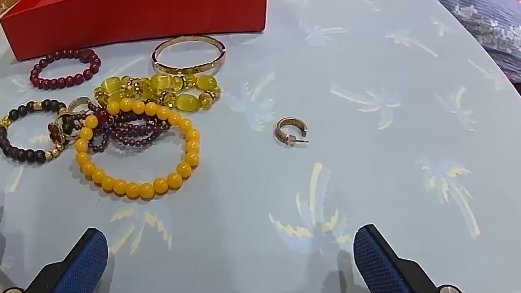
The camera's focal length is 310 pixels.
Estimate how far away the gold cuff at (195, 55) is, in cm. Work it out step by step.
Actual size ≈ 5.6 cm
Edge pixels: (152, 55), (225, 55)
Apparent size = 225 − 152 = 73 px
Distance from the camera = focal length × actual size ÷ apparent size = 310 × 5.6 ÷ 73 = 23.8 cm
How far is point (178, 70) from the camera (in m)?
0.196
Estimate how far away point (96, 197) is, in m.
0.146
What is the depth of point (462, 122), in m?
0.175
